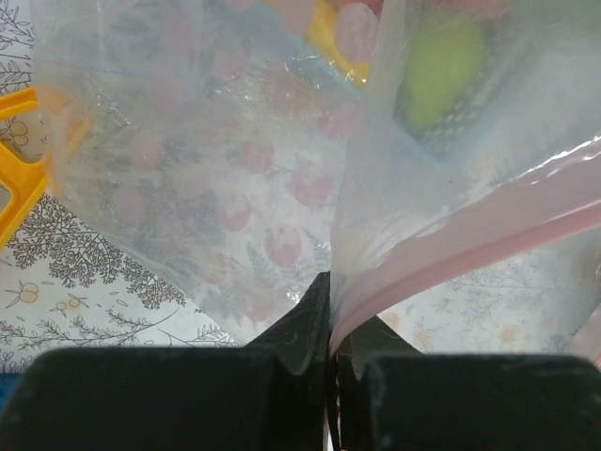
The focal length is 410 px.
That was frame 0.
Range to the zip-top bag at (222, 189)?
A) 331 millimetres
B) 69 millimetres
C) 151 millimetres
A)

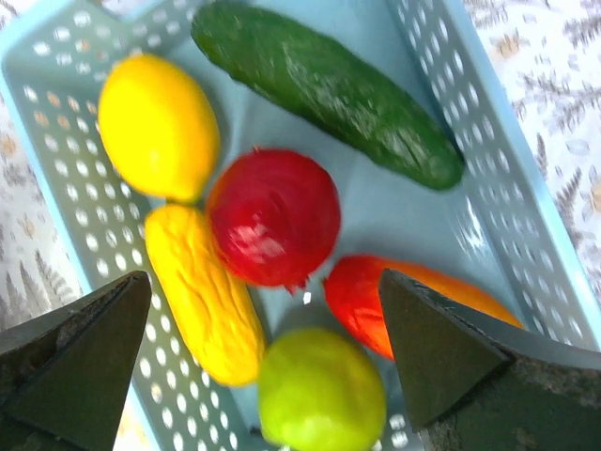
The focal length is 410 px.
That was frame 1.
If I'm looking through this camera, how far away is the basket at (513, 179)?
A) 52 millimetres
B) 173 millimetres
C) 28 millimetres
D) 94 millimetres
B)

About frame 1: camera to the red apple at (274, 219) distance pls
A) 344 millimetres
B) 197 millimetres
B)

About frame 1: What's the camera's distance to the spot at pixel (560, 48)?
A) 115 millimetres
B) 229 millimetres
B)

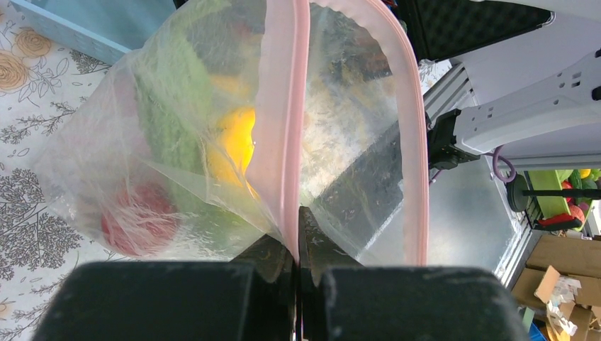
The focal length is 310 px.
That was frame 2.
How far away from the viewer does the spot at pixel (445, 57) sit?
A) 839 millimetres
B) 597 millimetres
B)

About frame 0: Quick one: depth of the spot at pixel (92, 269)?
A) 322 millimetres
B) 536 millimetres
A)

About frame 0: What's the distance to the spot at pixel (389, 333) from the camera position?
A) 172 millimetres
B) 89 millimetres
B)

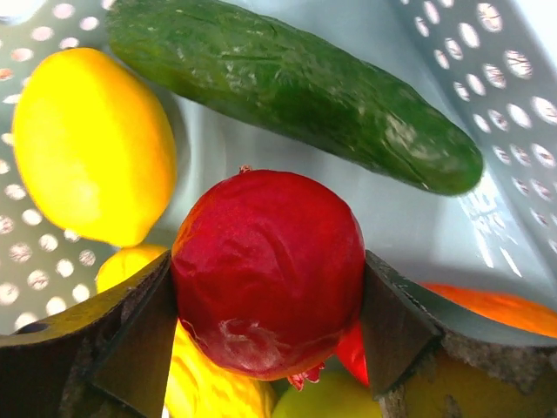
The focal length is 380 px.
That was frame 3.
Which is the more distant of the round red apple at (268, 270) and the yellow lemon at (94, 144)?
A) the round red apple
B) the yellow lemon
B)

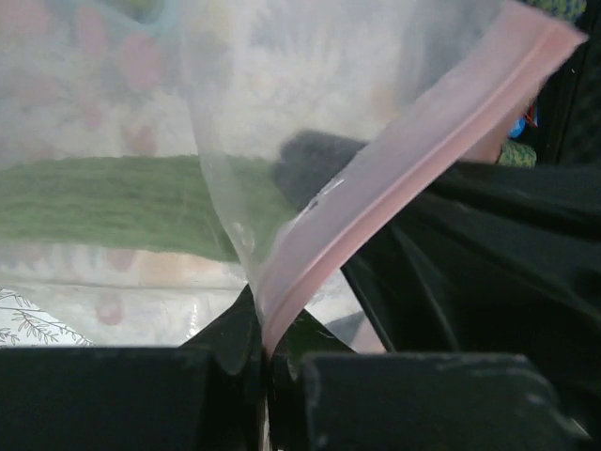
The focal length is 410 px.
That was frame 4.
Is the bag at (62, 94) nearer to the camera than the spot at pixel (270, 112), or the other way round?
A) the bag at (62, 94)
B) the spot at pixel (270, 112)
A)

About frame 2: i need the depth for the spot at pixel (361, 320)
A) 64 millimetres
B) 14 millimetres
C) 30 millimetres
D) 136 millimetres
C)

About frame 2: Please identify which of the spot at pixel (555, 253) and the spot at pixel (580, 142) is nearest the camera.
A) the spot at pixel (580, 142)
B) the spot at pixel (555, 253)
A)

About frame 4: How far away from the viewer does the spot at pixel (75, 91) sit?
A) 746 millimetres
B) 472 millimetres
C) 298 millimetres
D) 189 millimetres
C)

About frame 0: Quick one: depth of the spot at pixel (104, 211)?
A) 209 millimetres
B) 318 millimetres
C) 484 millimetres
B)

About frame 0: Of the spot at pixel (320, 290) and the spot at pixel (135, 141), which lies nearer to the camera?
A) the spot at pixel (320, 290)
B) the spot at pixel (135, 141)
A)

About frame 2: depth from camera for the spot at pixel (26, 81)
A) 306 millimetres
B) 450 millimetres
A)

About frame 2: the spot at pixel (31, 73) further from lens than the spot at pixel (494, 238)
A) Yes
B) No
B)

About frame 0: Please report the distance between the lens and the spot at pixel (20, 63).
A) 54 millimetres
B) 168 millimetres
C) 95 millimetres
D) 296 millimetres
D)

